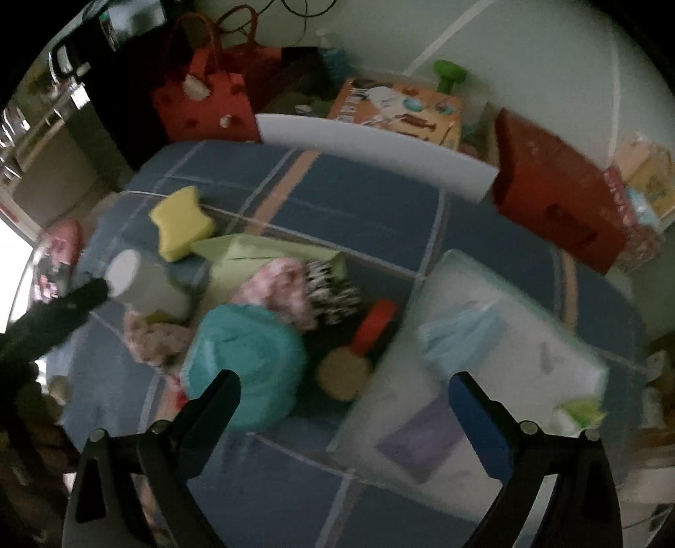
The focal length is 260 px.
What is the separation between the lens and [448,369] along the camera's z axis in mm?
193

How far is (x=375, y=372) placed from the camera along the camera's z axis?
209 millimetres

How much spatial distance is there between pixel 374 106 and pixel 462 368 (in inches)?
16.69

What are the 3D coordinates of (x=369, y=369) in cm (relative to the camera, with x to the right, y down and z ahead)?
(2.6, 6.5, 22.6)

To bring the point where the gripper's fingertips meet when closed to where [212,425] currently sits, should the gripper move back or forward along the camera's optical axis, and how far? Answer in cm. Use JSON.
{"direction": "back", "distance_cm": 5.2}

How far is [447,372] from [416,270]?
117mm

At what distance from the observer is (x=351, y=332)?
24.3 centimetres

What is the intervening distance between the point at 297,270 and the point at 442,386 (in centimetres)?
16.7

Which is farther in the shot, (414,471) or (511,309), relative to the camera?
(511,309)

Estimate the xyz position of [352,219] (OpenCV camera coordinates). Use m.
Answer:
(0.013, -0.089, 0.292)

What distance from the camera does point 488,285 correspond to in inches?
9.70

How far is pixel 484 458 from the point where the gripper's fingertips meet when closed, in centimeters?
8.1

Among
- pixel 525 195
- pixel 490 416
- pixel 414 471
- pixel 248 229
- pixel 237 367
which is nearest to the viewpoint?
pixel 490 416

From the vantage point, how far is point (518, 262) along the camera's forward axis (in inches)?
10.83

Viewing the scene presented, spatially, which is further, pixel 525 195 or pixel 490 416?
pixel 525 195

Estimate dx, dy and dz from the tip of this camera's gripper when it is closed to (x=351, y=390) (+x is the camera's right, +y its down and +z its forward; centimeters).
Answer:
(0.8, 4.4, 8.5)

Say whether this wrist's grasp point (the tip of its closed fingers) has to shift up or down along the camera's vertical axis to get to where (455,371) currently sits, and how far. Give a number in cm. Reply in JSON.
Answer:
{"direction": "down", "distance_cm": 2.4}

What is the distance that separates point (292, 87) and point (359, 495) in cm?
64.6

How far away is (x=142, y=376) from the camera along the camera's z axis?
0.224 meters

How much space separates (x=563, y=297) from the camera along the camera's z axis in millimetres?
256

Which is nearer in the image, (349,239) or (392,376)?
(392,376)

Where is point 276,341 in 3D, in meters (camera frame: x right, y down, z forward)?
(-0.041, 0.029, 0.161)

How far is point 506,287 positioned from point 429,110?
0.329 meters

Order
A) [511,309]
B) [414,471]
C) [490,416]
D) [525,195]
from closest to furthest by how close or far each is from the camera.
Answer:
[490,416], [414,471], [511,309], [525,195]

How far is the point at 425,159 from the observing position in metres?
0.320

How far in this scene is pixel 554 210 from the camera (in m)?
0.320

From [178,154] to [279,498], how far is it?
0.547m
